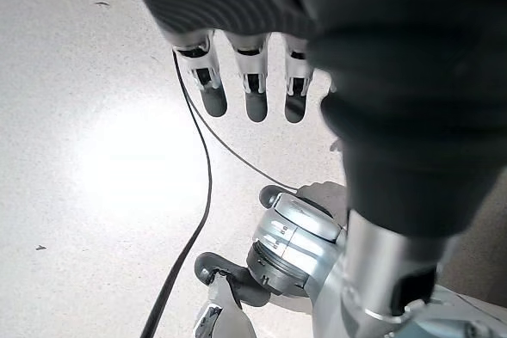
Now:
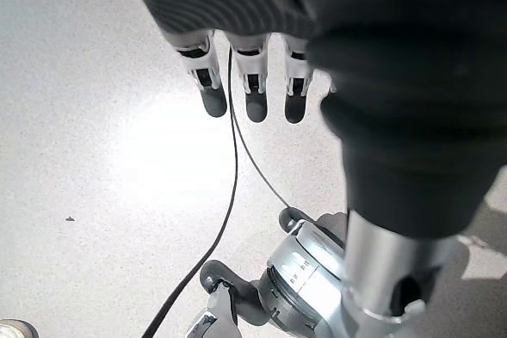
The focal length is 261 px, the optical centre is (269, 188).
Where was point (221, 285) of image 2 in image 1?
[218, 274]
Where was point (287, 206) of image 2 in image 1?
[265, 185]
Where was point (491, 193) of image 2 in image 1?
hidden
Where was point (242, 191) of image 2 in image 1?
[218, 180]
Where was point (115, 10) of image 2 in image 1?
[37, 17]
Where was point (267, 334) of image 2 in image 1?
[271, 311]
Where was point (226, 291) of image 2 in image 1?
[224, 279]
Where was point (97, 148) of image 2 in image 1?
[52, 167]
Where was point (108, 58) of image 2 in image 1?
[41, 69]
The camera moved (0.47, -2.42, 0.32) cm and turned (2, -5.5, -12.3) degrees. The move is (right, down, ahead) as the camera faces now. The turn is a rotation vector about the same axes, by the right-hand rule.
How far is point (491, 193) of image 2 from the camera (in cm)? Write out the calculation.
Match in image 1: hidden, so can't triangulate
Estimated depth ≈ 65.5 cm
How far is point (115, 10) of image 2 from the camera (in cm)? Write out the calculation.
Match in image 1: (37, 17)
Lens distortion: small
Corrected for the turn = (37, 17) rotated by (-2, 5.5, 12.3) degrees = (119, 2)
Parallax in y = 2 − 10 = -8 px, too small to triangulate
Estimated depth ≈ 59.2 cm
